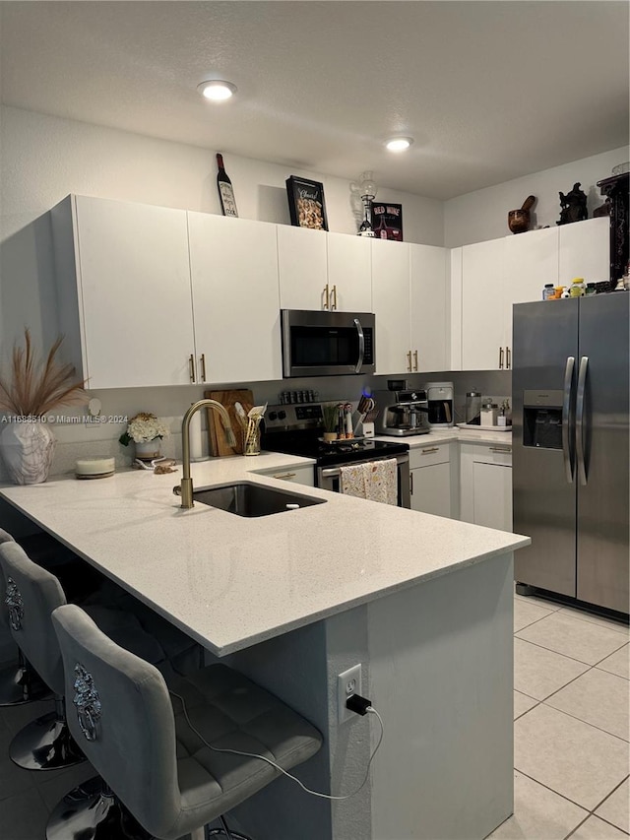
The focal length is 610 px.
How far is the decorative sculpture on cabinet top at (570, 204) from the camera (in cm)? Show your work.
Opposite edges: (574, 183), (574, 222)
Real size: about 25.2 cm
Size in the image = 222 - 183 = 39 px
Depth = focal length * real size / size in the image = 610 * 25.2 / 39 = 394.2 cm
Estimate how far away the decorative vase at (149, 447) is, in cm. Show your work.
Opposite edges: (133, 449), (161, 449)
Real size: about 15.4 cm
Size in the image = 161 - 133 = 28 px
Depth = focal length * real size / size in the image = 610 * 15.4 / 28 = 335.5 cm
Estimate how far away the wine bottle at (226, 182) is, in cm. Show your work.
Opposite edges: (219, 153), (231, 217)
Real size: about 38.6 cm
Size in the image = sqrt((231 - 219)^2 + (217 - 153)^2) = 65 px
Depth = focal length * real size / size in the image = 610 * 38.6 / 65 = 362.2 cm
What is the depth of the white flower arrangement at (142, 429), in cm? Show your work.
Opposite edges: (119, 440), (166, 431)
Real size: about 26.7 cm
Size in the image = sqrt((166 - 119)^2 + (440 - 431)^2) = 48 px
Depth = focal length * real size / size in the image = 610 * 26.7 / 48 = 339.3 cm
